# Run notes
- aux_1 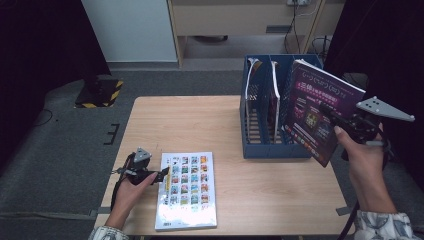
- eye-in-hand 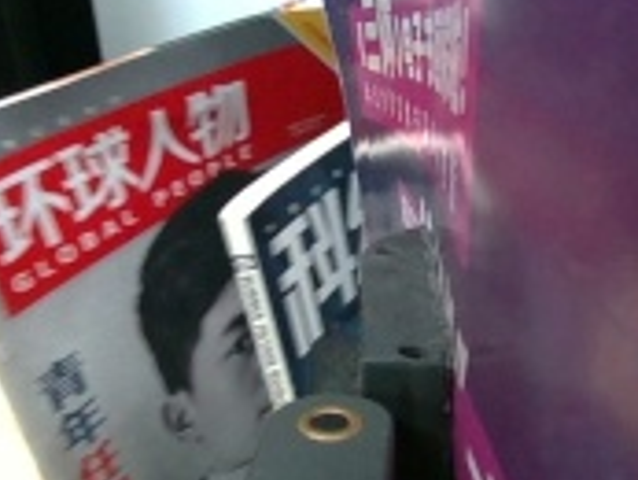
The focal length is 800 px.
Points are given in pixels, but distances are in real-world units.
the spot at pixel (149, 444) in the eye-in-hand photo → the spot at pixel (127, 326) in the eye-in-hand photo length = 0.052 m
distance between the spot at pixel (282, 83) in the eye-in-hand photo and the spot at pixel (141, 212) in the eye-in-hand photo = 0.086 m
